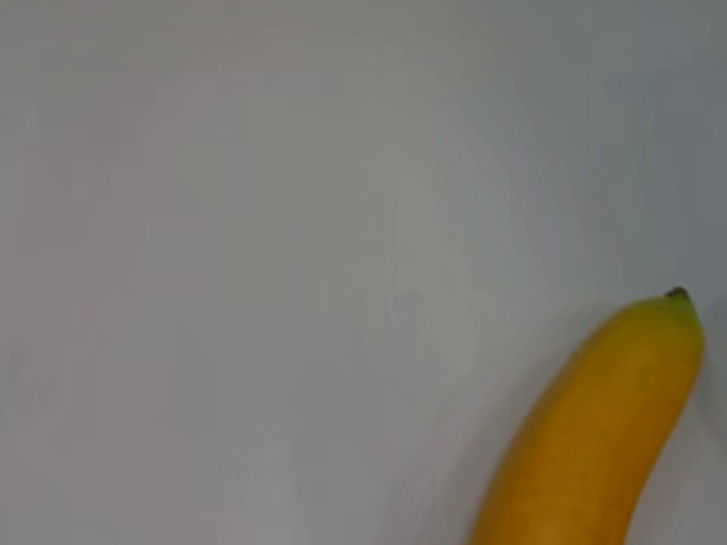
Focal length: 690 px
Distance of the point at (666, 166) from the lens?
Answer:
33.3 centimeters
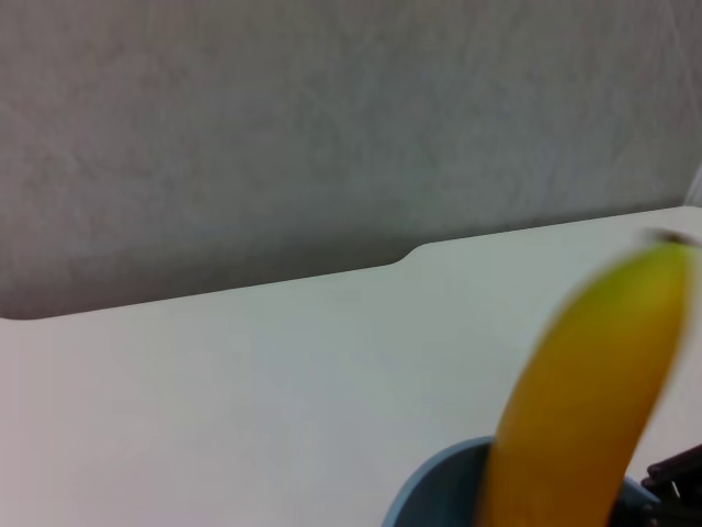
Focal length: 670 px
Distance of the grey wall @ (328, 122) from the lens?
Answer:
55.2 centimeters
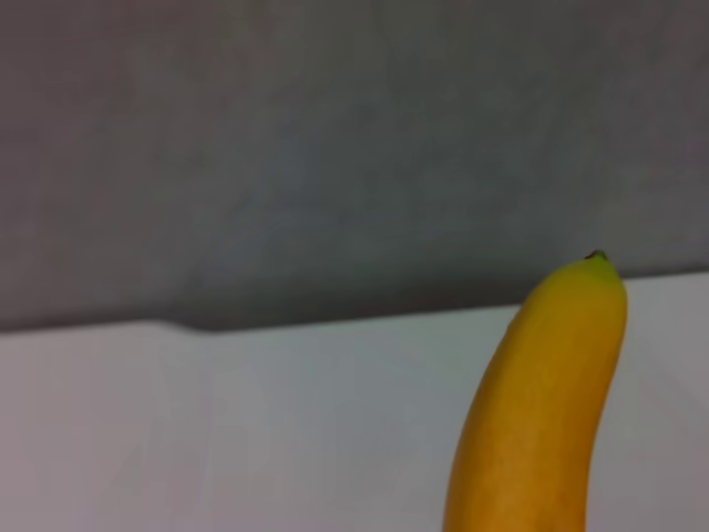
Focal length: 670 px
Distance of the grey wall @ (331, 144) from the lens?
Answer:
53.5 centimeters
